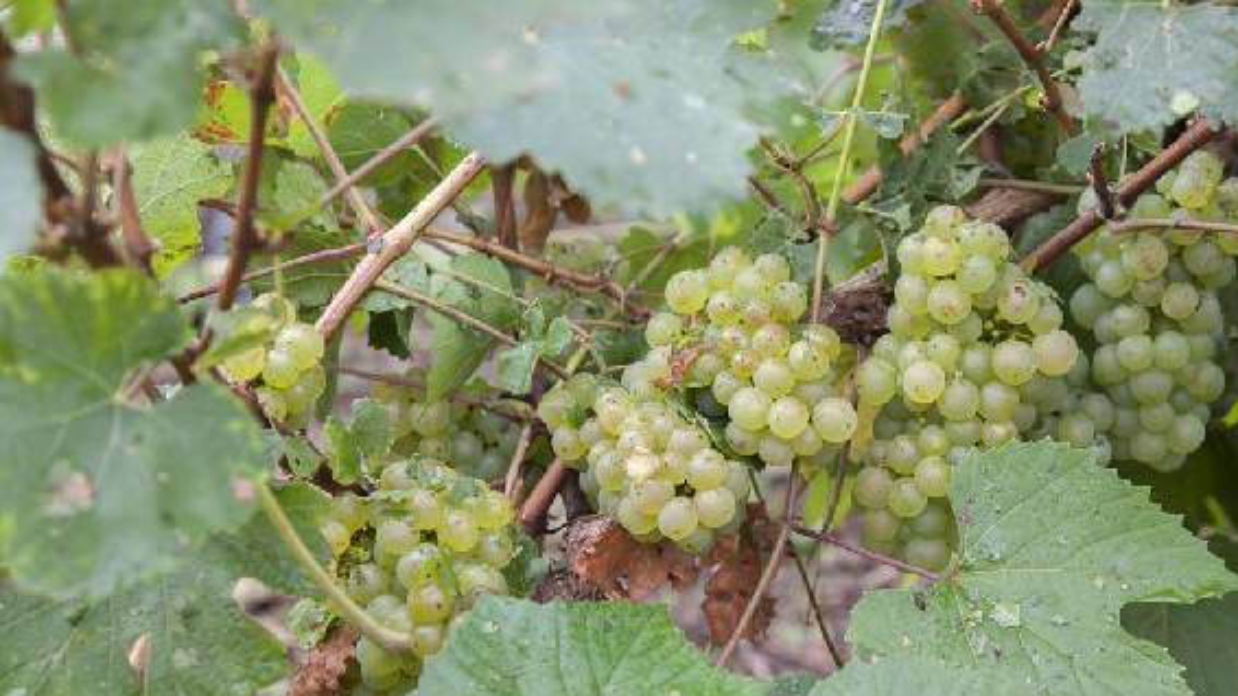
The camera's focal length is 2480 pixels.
Q1. The length of the grape bunch at (x=952, y=377) is what? In centimetres, please.
A1. 12.1

